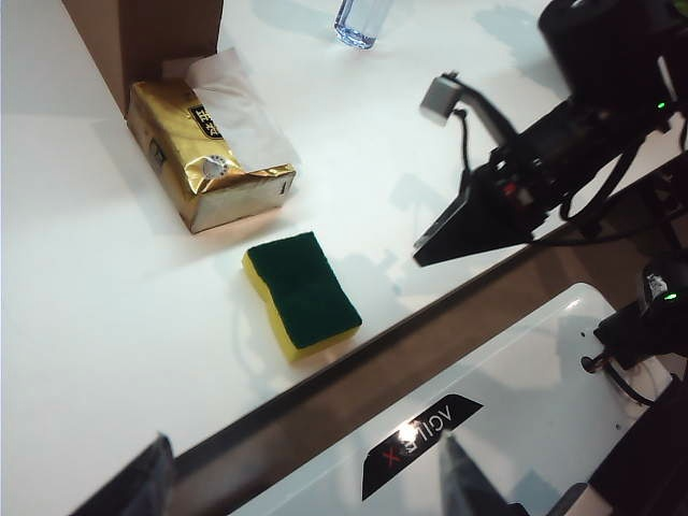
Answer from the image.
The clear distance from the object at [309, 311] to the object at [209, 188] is 1.7in.
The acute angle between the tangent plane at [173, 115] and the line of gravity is 76°.
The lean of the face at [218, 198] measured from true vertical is 6°.
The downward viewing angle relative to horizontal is 53°.
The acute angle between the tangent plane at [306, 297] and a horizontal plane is 6°.
